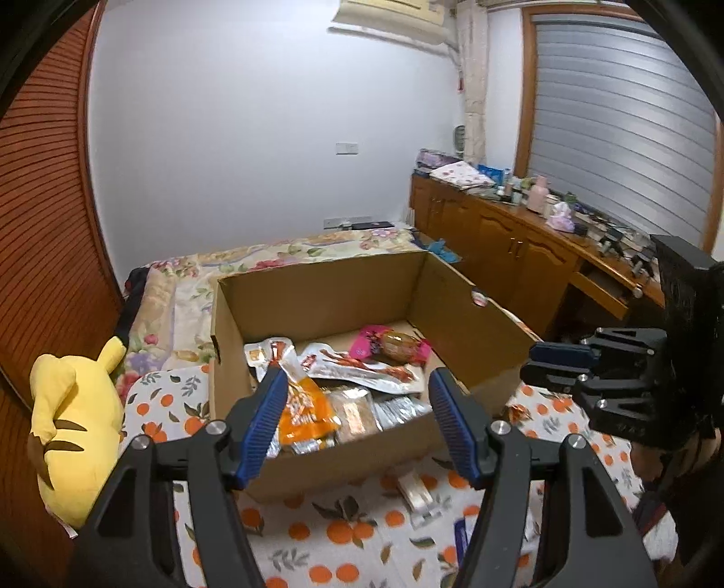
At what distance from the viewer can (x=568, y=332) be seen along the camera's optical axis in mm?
1316

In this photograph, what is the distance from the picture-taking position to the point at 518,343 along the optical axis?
27.0 cm

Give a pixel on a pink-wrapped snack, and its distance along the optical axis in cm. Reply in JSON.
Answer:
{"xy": [388, 345], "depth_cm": 37.7}

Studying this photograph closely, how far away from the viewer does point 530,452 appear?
0.06 meters

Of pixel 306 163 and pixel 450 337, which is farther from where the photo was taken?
pixel 306 163

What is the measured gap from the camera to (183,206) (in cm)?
161.8

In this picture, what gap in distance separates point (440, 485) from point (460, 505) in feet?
0.11

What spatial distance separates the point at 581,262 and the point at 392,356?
49.67 inches

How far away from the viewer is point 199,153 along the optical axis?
4.796ft

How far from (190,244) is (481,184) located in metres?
2.14

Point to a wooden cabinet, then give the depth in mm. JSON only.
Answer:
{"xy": [521, 257], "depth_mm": 1375}

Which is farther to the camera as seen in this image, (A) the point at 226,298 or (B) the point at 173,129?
(B) the point at 173,129

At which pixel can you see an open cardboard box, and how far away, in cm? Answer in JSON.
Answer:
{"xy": [344, 457], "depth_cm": 18.0}

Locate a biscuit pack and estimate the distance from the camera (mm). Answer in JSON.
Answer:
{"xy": [356, 414], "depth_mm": 292}

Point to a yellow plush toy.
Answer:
(77,419)

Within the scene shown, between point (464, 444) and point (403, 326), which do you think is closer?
point (464, 444)

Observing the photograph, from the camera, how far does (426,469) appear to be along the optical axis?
0.836 ft

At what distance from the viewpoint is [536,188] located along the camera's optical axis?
4.520 ft

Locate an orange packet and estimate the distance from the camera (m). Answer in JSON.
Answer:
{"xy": [302, 410], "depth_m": 0.287}

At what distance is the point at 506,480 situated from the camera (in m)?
0.05

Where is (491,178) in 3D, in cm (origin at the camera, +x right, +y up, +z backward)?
(95.7, 88.3, -172.1)

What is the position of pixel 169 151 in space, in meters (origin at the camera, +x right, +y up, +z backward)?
(-1.287, 1.006, -1.352)

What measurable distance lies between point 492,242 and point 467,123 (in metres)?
1.00
